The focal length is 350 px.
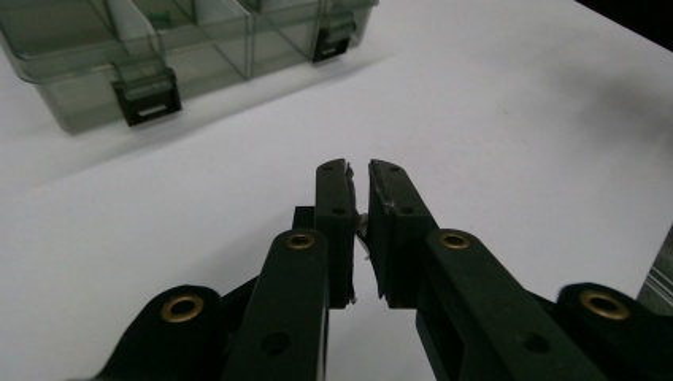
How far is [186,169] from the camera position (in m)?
0.163

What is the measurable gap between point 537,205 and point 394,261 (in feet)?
0.550

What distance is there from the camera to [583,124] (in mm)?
262

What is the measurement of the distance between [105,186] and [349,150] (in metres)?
0.119

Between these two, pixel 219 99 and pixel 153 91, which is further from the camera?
pixel 219 99

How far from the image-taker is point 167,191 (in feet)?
0.507

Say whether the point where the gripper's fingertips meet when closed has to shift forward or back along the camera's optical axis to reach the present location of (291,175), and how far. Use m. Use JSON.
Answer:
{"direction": "forward", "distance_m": 0.061}

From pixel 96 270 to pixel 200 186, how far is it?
52mm

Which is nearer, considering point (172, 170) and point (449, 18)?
point (172, 170)

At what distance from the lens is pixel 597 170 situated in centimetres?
23.3

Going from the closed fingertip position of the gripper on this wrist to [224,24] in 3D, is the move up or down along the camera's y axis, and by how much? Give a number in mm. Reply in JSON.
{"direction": "up", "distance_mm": 87}

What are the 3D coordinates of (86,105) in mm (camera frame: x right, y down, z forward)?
(-111, -38, 151)

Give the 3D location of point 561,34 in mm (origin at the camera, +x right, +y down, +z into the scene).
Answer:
(228, -159, 346)

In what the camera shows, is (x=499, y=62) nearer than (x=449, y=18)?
Yes

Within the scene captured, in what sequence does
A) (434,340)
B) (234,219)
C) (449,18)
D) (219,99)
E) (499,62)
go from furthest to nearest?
1. (449,18)
2. (499,62)
3. (219,99)
4. (234,219)
5. (434,340)

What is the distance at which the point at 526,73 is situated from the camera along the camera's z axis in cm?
28.6

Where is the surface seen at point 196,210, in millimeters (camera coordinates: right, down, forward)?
(-62, 9, 152)

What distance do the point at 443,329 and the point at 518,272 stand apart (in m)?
0.131

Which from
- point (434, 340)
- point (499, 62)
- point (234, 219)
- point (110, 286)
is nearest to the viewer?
point (434, 340)

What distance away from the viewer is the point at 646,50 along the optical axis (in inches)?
14.73

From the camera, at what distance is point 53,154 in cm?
15.3

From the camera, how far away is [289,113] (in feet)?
0.654

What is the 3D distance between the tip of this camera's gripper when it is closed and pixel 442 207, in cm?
8.5

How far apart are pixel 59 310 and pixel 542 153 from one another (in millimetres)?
269

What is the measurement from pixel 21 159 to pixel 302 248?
156 millimetres

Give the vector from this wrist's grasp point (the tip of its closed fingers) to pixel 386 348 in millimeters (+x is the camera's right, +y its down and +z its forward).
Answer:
(10, 55, 23)

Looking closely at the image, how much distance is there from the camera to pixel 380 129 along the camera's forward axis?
0.209 metres
